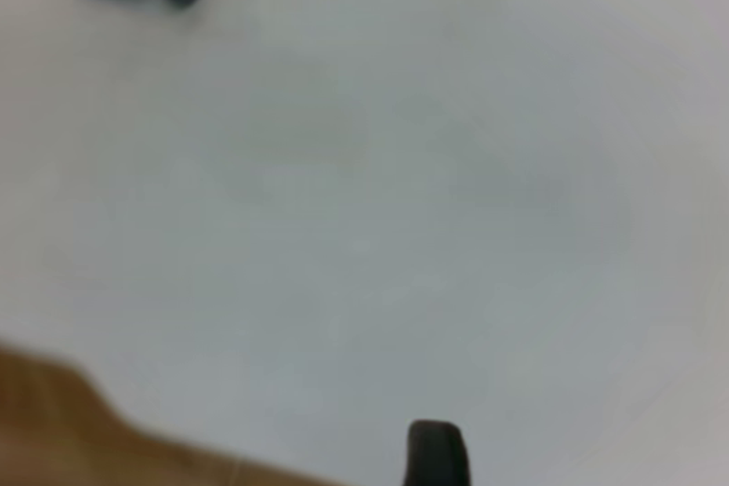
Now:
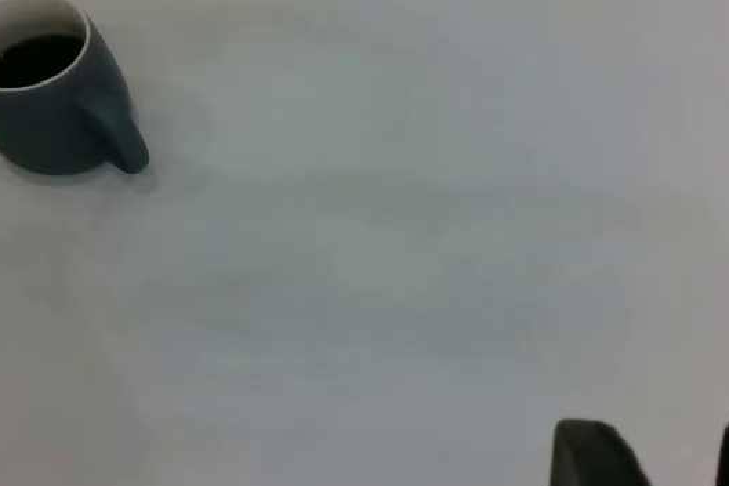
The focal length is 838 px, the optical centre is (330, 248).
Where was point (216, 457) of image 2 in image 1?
[212, 320]
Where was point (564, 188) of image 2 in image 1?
[596, 122]
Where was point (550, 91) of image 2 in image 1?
[607, 17]
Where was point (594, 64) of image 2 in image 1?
out of view
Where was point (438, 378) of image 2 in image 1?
[432, 287]
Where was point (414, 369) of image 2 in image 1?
[412, 274]
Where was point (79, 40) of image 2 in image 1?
out of view
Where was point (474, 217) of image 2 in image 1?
[502, 135]
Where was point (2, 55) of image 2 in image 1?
out of view
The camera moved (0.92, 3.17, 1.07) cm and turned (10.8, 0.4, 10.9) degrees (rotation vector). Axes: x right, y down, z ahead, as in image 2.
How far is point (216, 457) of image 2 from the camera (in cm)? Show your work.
Match in image 1: (212, 320)
Lens distortion: small
Corrected for the turn = (212, 320) rotated by (-10.8, -0.4, -10.9) degrees = (233, 506)
Parallax in y = 506 - 457 = 49 px
Pixels from centre = 506 - 248 = 258 px
Depth = (focal length * move down - pixels from centre * move ahead) / parallax = (838 * 3.17 - 258 * 1.07) / 49 = (2656.46 - 276.06) / 49 = 2380.4 / 49 = 48.6 cm
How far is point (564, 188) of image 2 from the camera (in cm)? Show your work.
Match in image 1: (596, 122)
Lens distortion: small
Corrected for the turn = (596, 122) rotated by (-10.8, -0.4, -10.9) degrees = (572, 234)
Parallax in y = 234 - 188 = 46 px
Pixels from centre = 234 - 248 = -14 px
Depth = (focal length * move down - pixels from centre * move ahead) / parallax = (838 * 3.17 - (-14) * 1.07) / 46 = (2656.46 - (-14.98)) / 46 = 2671.44 / 46 = 58.1 cm
